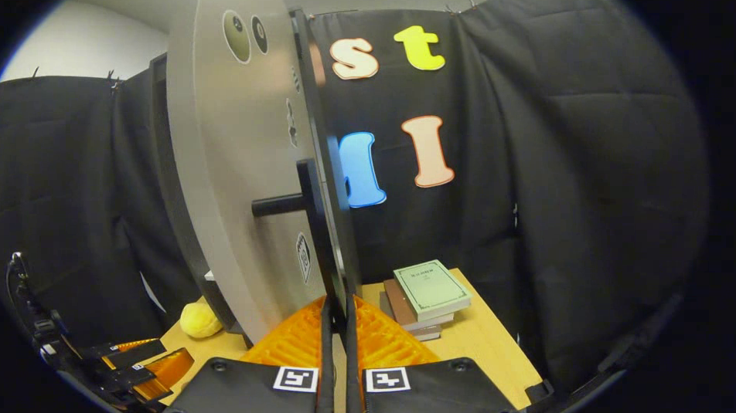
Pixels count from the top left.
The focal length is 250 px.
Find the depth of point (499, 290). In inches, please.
39.0 in.
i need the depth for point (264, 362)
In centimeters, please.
6.7 cm.
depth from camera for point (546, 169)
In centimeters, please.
70.1 cm.
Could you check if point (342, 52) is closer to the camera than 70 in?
Yes.
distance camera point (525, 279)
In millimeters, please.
847 mm.
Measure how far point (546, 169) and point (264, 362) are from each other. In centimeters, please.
94.4 cm.
